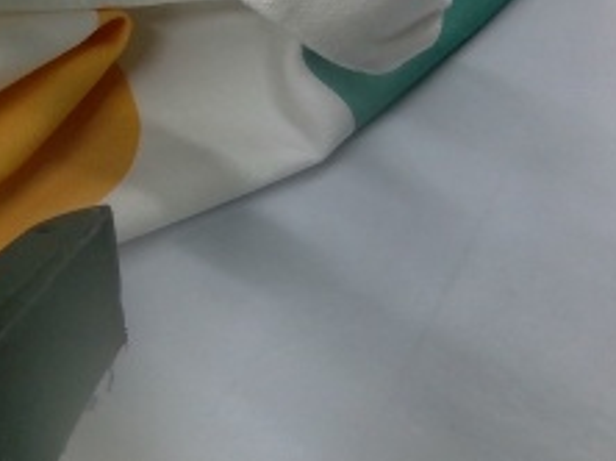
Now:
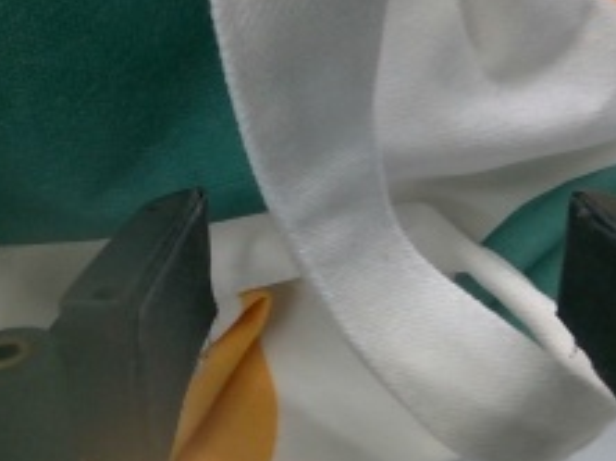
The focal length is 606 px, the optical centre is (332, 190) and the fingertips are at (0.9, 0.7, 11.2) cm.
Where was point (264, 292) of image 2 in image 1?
[125, 14]
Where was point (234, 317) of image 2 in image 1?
[92, 34]
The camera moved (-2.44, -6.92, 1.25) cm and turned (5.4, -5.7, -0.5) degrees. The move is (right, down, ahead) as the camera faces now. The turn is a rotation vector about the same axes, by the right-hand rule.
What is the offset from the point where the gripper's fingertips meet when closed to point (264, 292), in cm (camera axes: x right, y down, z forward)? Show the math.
Match in image 1: (125, 14)
Lens distortion: small
With the camera's turn undone = (125, 14) rotated by (-5.4, 5.7, 0.5) degrees = (195, 77)
Disparity in y = 77 - 292 = -215 px
Pixels from centre = 77 - 190 = -113 px
Depth = (focal length * move down - pixels from centre * move ahead) / disparity = (606 * (-6.92) - (-113) * 1.25) / (-215) = (-4193.52 - (-141.25)) / (-215) = -4052.27 / (-215) = 18.8 cm
Right of the camera = (x - centre x) * depth / focal length = (264 - 332) * 18.8 / 606 = -2.1 cm
Down from the camera = (y - centre y) * depth / focal length = (292 - 190) * 18.8 / 606 = 3.2 cm
From the fingertips = (right, down, depth) - fingertips = (-2.1, 3.2, 18.8) - (0.9, 0.7, 11.2) = (-3.0, 2.5, 7.6) cm
Between the fingers? no
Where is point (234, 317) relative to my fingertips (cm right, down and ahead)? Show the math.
Match in image 1: (92, 34)
Lens distortion: small
With the camera's turn undone = (92, 34) rotated by (-5.4, 5.7, 0.5) degrees = (164, 96)
Disparity in y = 96 - 317 = -221 px
Pixels from centre = 96 - 190 = -94 px
Depth = (focal length * move down - pixels from centre * move ahead) / disparity = (606 * (-6.92) - (-94) * 1.25) / (-221) = (-4193.52 - (-117.5)) / (-221) = -4076.02 / (-221) = 18.4 cm
Right of the camera = (x - centre x) * depth / focal length = (234 - 332) * 18.4 / 606 = -3.0 cm
Down from the camera = (y - centre y) * depth / focal length = (317 - 190) * 18.4 / 606 = 3.9 cm
From the fingertips = (right, down, depth) - fingertips = (-3.0, 3.9, 18.4) - (0.9, 0.7, 11.2) = (-3.9, 3.2, 7.2) cm
Between the fingers? no
